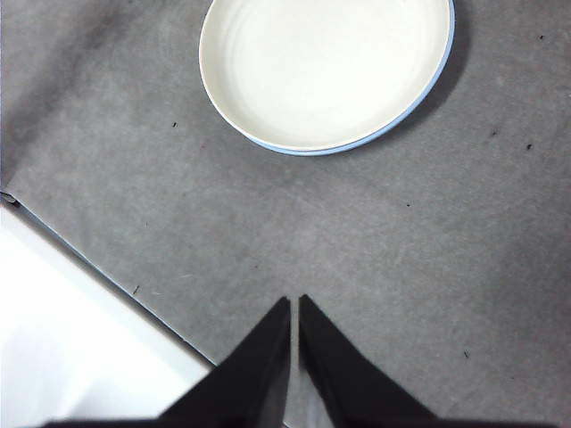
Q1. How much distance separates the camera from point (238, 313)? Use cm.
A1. 31.8 centimetres

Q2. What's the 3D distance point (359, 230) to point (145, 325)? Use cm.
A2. 19.7 centimetres

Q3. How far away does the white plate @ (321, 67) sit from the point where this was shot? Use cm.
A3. 34.5 centimetres

